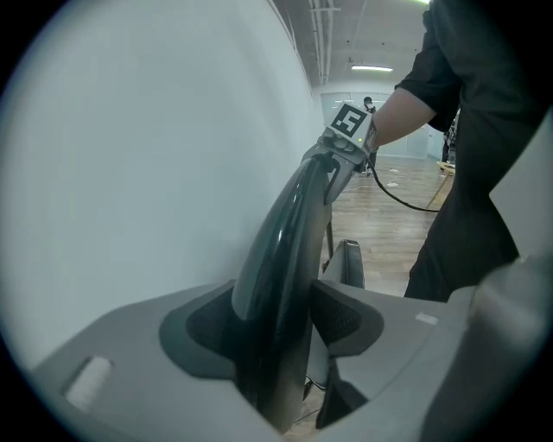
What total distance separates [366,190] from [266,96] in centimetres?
220.6

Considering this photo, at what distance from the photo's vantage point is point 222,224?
0.778ft

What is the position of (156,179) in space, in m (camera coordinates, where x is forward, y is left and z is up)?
(0.127, 0.149, 0.047)

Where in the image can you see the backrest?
(285, 243)

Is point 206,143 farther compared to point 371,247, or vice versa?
point 371,247

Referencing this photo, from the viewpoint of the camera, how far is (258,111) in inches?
12.93

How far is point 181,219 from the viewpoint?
6.40 inches

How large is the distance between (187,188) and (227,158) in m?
0.112

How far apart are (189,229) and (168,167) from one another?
92 mm

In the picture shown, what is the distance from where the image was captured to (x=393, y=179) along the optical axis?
6.785 ft

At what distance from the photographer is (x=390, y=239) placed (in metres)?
1.057

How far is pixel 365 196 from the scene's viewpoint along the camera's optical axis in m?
1.769

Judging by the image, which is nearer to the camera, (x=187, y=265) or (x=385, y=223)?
(x=187, y=265)

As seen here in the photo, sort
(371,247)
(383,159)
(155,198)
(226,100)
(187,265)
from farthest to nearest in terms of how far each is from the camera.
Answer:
(383,159), (371,247), (226,100), (187,265), (155,198)

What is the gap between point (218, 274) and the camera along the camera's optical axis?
0.728 ft

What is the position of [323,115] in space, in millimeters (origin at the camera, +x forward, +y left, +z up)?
(3610, -1629, 3472)

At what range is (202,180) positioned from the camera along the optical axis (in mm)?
195

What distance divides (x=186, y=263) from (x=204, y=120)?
235mm
